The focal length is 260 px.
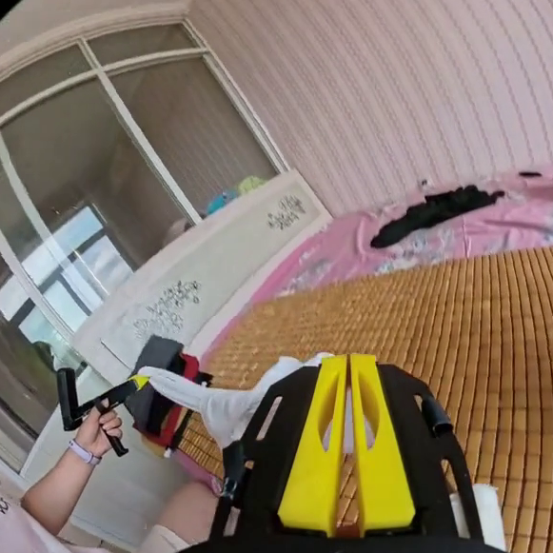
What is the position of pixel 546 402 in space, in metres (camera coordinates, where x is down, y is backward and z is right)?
(0.178, -0.246, 0.440)

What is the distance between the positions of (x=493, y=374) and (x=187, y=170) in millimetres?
2207

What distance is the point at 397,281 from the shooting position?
893 millimetres

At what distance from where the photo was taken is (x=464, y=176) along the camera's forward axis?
1522mm

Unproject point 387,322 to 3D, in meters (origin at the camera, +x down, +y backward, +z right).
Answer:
(0.125, -0.720, 0.322)

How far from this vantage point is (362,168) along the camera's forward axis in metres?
1.980

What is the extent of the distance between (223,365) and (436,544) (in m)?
1.222

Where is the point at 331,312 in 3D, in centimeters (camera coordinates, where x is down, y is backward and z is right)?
(13.0, -96.2, 20.1)

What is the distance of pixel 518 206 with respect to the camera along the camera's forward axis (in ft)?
2.740

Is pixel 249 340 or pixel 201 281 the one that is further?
pixel 201 281

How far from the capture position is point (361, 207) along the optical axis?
2.160 meters

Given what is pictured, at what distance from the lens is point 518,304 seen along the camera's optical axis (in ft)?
1.509

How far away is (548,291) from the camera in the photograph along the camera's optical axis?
0.425 meters

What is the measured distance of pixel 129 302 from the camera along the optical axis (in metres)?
1.300

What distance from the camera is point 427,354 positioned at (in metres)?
0.522

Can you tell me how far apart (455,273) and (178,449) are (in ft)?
3.790

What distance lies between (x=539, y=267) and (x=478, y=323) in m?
0.287

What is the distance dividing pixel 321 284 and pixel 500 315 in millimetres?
856

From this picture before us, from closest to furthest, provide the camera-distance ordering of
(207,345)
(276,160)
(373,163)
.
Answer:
1. (207,345)
2. (373,163)
3. (276,160)

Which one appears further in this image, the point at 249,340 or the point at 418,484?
the point at 249,340

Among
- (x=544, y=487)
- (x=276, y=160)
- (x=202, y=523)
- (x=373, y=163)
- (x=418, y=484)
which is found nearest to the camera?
(x=418, y=484)

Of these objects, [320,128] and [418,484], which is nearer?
[418,484]

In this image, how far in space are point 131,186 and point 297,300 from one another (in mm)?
1422
